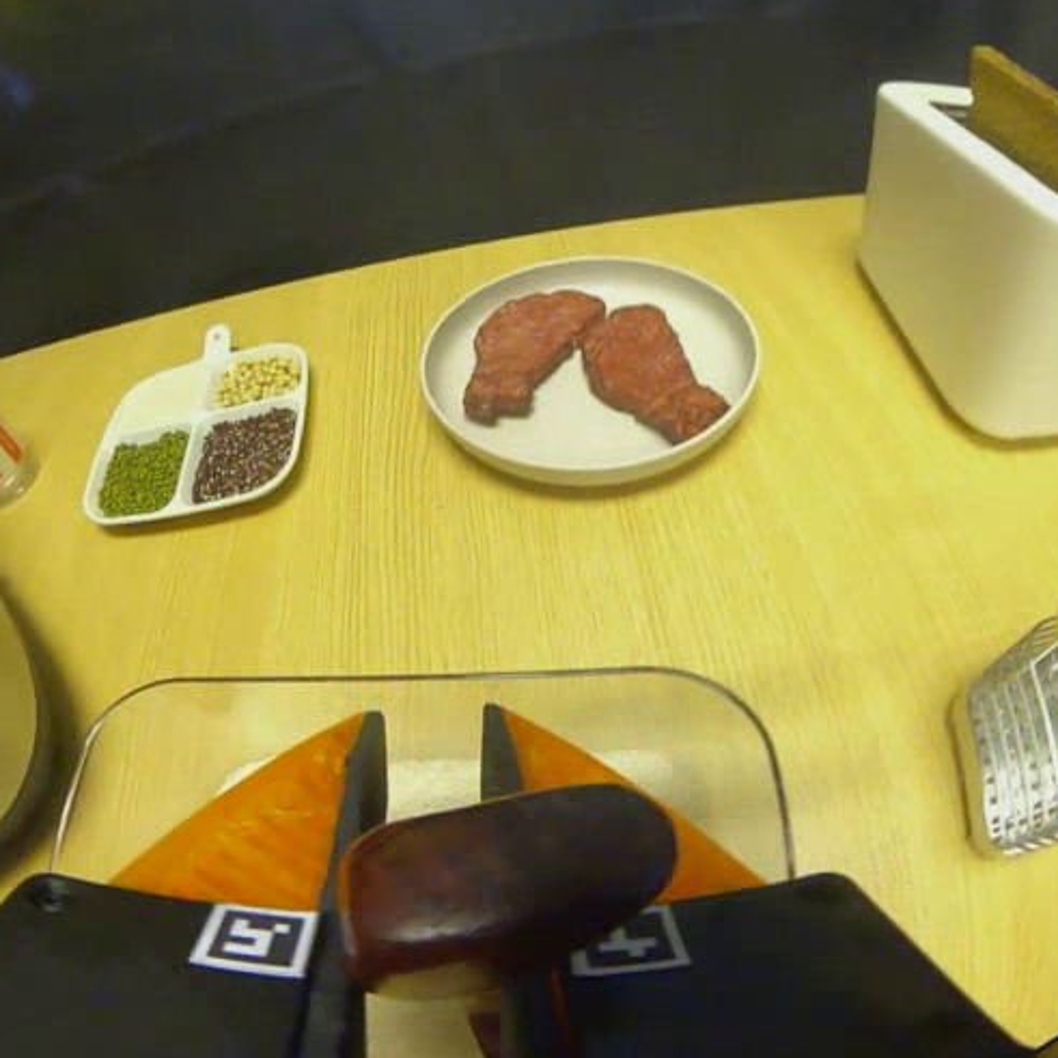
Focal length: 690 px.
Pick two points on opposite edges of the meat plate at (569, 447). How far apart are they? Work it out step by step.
Physical size ≈ 19.9 cm
Edges: (421, 371), (757, 371)
Size in pixels = 757 − 421 = 336 px
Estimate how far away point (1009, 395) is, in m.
0.262
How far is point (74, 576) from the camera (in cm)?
38.0
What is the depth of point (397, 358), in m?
0.461
